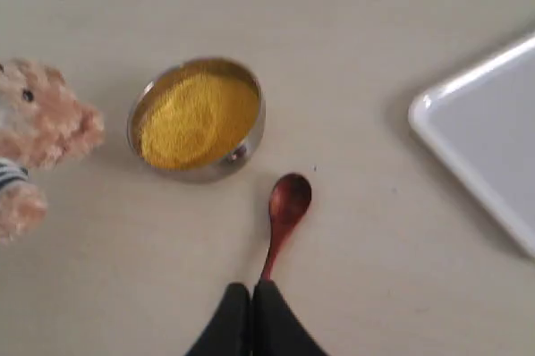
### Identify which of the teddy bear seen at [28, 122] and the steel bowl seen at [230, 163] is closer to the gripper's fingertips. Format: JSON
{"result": "steel bowl"}

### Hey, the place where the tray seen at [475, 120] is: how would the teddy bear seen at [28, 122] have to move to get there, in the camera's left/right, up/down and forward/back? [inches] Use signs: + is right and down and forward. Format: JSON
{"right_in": 16.0, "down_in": -0.1, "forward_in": 0.2}

